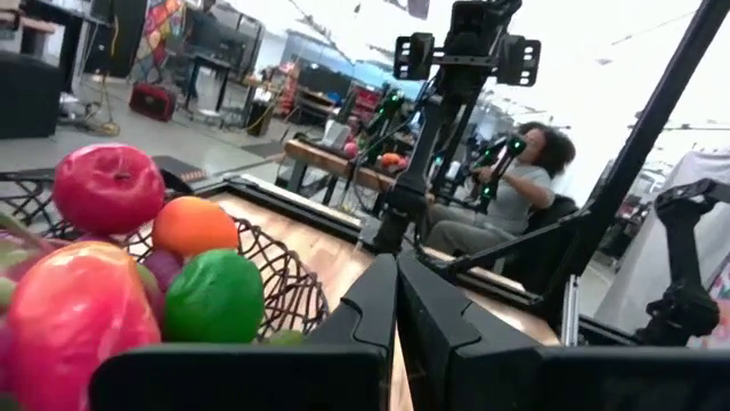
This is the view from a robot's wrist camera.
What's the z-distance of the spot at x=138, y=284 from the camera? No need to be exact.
22 centimetres
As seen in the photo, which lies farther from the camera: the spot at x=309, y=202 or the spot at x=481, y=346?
the spot at x=309, y=202
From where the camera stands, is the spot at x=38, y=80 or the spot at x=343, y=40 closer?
the spot at x=38, y=80
